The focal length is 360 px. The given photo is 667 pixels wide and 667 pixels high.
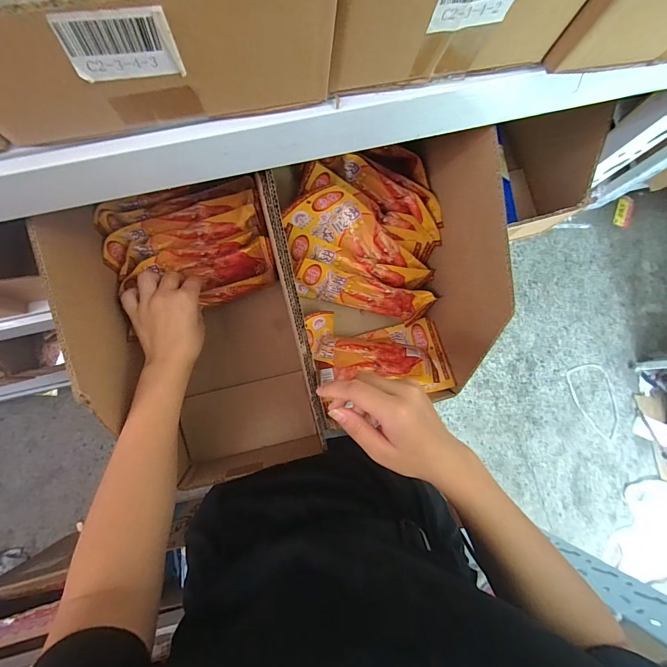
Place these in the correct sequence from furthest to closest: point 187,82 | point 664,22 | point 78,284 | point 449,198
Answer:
point 449,198
point 78,284
point 664,22
point 187,82

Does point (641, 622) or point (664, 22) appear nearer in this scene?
point (664, 22)

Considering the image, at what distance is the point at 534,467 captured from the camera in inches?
52.50

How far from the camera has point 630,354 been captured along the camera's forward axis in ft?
4.730

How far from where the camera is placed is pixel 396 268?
48.0 centimetres

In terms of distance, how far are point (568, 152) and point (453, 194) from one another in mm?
215

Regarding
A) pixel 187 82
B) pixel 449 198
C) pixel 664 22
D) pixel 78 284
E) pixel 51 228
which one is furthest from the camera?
pixel 449 198

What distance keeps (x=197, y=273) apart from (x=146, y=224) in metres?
0.080

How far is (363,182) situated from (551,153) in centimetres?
27.7

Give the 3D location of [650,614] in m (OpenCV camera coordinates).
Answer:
(0.419, 0.374, 0.509)

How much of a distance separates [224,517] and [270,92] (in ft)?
1.196

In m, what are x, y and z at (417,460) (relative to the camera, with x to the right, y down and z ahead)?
(0.065, 0.100, 0.287)

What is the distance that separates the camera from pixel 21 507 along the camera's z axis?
1122 mm

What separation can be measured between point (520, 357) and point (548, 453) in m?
0.353

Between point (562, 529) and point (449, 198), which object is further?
point (562, 529)

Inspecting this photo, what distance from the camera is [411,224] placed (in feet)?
1.624

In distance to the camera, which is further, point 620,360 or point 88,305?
point 620,360

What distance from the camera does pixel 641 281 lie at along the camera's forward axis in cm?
150.0

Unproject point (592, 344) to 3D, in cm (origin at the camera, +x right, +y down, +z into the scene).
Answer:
(97.4, 4.1, 143.3)

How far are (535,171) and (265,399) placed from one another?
20.59 inches

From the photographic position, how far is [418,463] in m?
0.288

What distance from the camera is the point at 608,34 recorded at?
0.230m

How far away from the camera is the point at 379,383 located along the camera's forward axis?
0.301 meters
